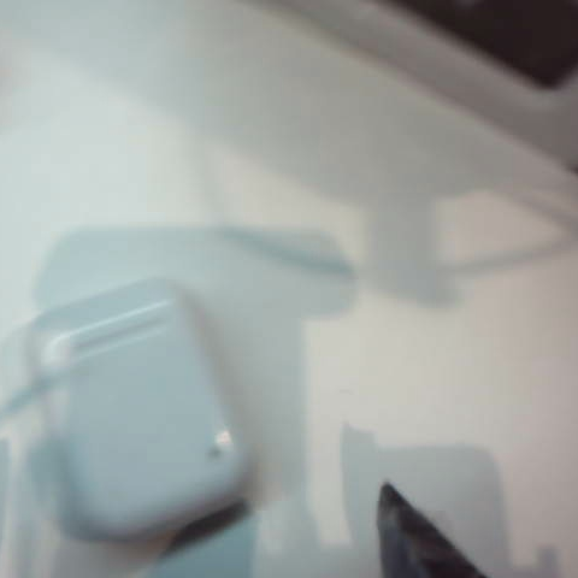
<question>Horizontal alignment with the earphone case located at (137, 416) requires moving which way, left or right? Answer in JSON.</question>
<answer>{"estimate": "left"}</answer>
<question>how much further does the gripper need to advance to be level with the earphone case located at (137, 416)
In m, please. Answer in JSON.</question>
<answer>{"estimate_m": 0.038}</answer>
